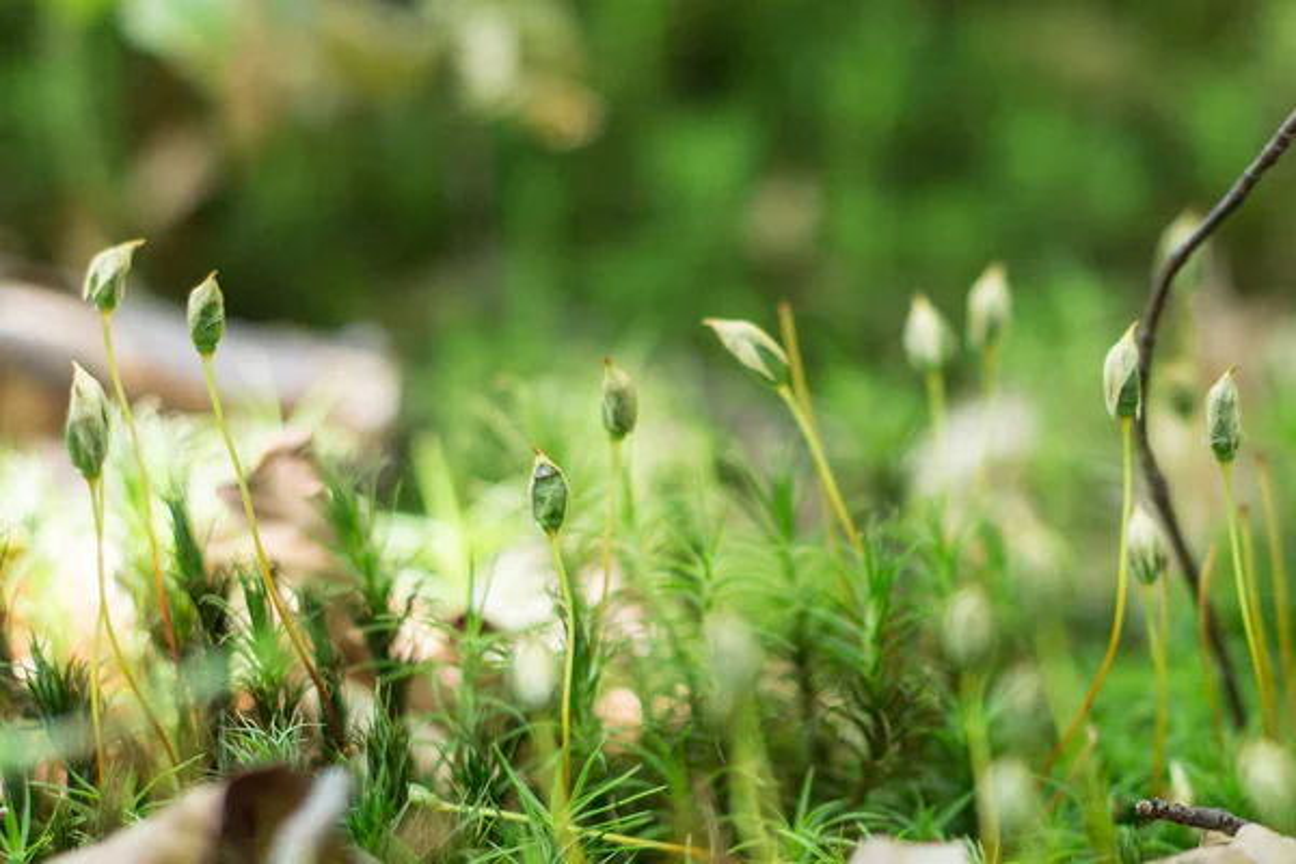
Next: overall length of the thin green stem near <264, 562>. Measure in metres. Digits only. 0.039
i need the depth for the moss sporophyte capsule near <87, 424>
Measure in metres. Digits only. 0.169
